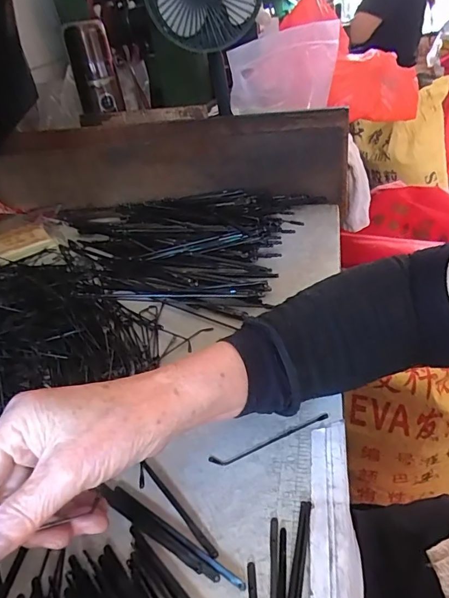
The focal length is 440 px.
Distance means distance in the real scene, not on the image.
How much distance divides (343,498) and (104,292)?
0.299 metres

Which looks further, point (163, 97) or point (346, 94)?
point (163, 97)

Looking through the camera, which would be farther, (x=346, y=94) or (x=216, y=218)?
(x=346, y=94)

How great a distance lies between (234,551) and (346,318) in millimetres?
156

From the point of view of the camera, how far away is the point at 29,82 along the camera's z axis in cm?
65.7

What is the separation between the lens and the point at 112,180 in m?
0.628

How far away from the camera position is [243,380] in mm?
262

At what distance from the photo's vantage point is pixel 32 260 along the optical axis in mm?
541

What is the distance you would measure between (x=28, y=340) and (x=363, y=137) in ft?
4.869

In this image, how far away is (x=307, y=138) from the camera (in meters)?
0.553

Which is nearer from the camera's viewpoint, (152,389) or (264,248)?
(152,389)

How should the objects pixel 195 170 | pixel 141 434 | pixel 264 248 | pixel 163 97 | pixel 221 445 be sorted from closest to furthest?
pixel 141 434
pixel 221 445
pixel 264 248
pixel 195 170
pixel 163 97

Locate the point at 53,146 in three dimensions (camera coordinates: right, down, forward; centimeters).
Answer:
(-24.0, -21.4, 61.5)

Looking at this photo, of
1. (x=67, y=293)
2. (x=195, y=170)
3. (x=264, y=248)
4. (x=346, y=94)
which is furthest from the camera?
(x=346, y=94)

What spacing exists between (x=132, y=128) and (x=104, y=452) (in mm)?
505

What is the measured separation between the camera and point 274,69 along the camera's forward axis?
0.559 meters

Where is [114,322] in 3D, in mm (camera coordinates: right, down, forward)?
(-104, 23, 417)

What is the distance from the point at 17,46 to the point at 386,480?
2.650ft

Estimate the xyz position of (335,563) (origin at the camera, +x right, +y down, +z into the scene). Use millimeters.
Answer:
(58, 138, 228)

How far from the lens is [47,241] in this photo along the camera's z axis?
565 millimetres

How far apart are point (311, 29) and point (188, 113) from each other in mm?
187

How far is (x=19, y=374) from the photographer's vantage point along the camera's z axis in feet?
1.189

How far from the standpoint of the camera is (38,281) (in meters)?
0.481
